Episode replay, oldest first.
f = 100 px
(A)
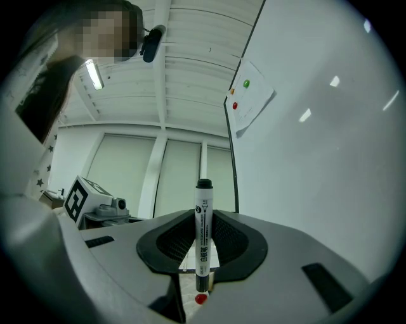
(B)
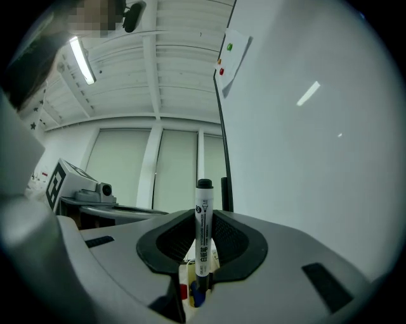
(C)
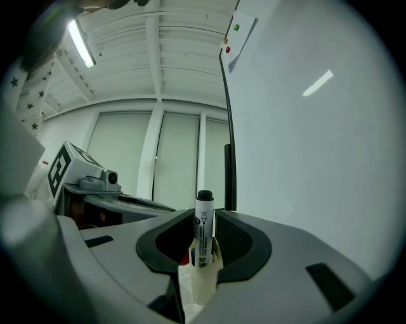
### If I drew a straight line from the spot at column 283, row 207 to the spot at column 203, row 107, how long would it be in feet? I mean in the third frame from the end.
5.9 feet

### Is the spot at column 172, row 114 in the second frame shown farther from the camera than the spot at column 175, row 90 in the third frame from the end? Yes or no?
Yes

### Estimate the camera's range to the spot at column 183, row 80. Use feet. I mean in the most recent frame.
4.5 feet

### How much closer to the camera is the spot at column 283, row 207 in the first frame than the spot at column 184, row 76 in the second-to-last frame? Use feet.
3.5 feet

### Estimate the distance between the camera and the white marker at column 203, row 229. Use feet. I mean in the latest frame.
0.3 feet

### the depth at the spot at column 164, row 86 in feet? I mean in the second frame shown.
4.3 feet

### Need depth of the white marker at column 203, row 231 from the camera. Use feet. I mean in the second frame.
0.3 feet

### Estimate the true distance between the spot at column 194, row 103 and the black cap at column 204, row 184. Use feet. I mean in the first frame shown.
5.8 feet

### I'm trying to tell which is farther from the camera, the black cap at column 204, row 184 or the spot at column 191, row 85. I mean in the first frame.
The spot at column 191, row 85

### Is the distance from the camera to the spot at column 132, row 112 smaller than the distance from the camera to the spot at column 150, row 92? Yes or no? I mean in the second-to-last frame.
No

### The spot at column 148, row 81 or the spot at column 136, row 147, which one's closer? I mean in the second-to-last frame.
The spot at column 148, row 81

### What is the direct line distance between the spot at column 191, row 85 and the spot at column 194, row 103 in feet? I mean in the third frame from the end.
1.1 feet

